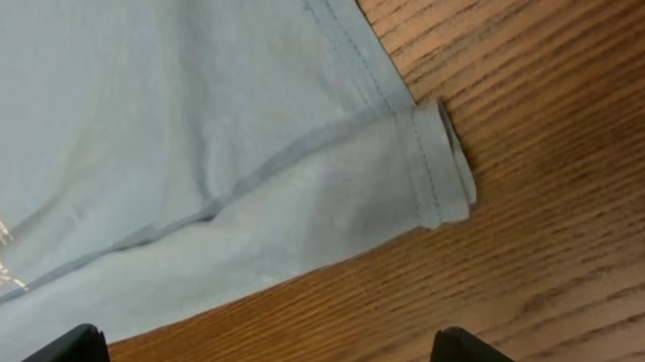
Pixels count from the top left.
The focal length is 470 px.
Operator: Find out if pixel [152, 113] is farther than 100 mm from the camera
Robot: yes
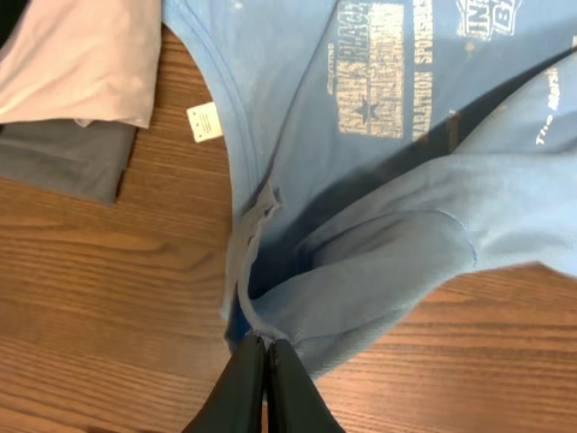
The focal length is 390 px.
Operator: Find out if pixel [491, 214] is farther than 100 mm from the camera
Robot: yes
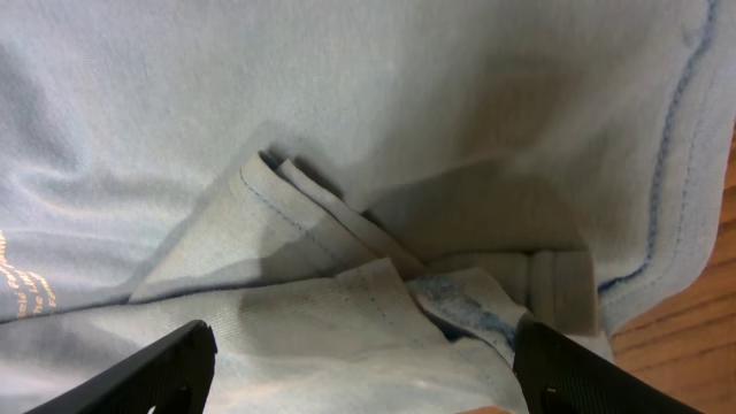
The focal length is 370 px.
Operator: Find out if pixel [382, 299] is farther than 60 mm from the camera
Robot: yes
